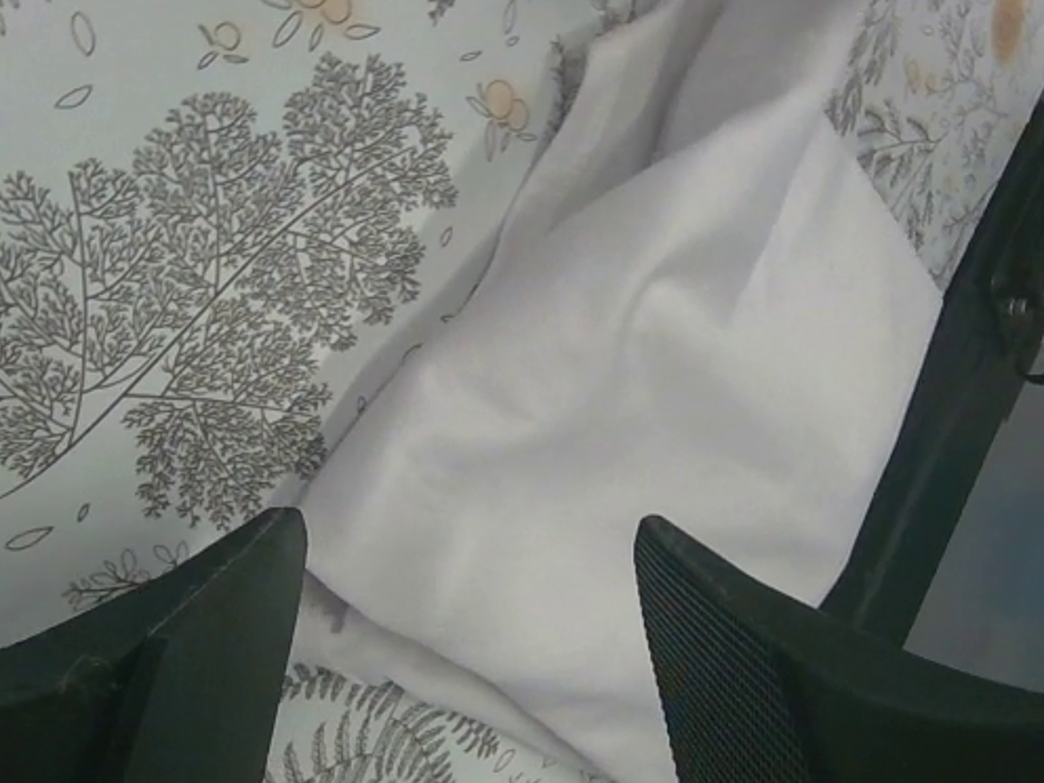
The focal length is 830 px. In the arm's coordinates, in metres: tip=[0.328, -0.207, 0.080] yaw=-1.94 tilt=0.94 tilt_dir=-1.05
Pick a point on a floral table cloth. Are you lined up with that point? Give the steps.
Floral table cloth: pixel (161, 182)
Spot straight below the gripper: (320, 478)
Gap right in the picture ≈ -0.025 m
Gap up in the picture ≈ 0.064 m
Picture right, in the arm's axes = (cos(yaw), sin(yaw)) = (cos(-1.94), sin(-1.94)) = (-0.361, -0.933)
Picture up, in the arm's axes = (-sin(yaw), cos(yaw)) = (0.933, -0.361)
Move = gap right * picture right + gap up * picture up = -0.025 * (-0.361, -0.933) + 0.064 * (0.933, -0.361) = (0.069, 0.000) m
Target = tip + move = (0.328, -0.207) + (0.069, 0.000) = (0.397, -0.207) m
Length of the move = sqrt(0.069^2 + 0.000^2) = 0.069 m
Lined up (within 0.02 m)? 0.069 >= 0.02, so no
